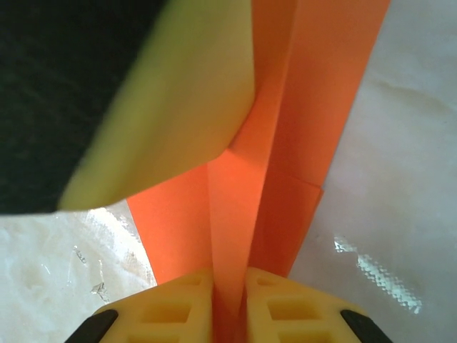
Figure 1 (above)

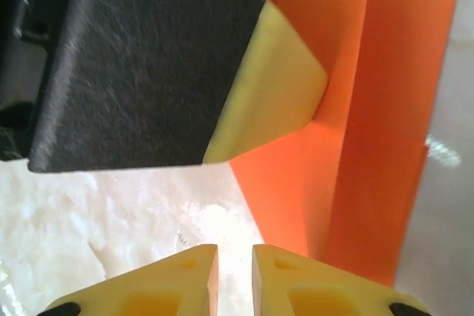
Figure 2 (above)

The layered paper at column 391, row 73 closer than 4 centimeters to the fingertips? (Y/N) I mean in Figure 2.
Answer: N.
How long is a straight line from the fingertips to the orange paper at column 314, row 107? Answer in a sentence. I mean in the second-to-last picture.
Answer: Distance from the claw tips to the orange paper at column 314, row 107 is estimated at 6.4 centimeters.
